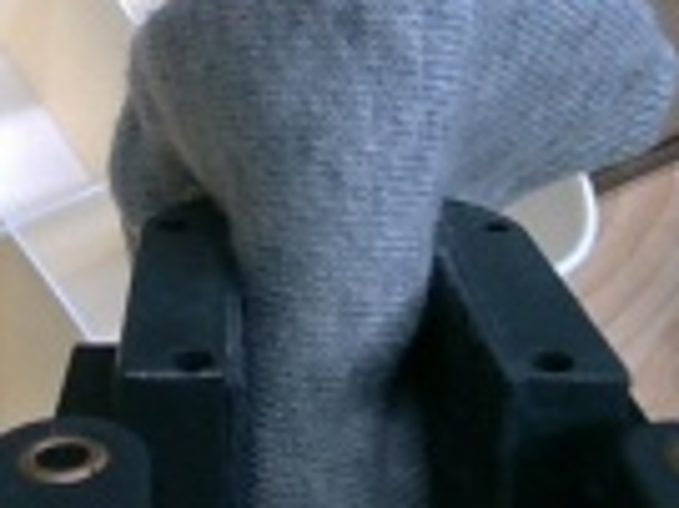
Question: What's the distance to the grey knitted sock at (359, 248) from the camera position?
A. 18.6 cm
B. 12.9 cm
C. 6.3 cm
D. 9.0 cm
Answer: D

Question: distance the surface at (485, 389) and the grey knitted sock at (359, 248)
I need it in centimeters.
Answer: 1.7 cm

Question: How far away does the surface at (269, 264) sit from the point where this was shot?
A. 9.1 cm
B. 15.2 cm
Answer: A

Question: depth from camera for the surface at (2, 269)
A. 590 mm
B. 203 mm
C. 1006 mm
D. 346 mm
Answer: B

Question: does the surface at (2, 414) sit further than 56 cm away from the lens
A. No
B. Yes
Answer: A

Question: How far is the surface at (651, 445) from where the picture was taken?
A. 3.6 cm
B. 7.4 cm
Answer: B

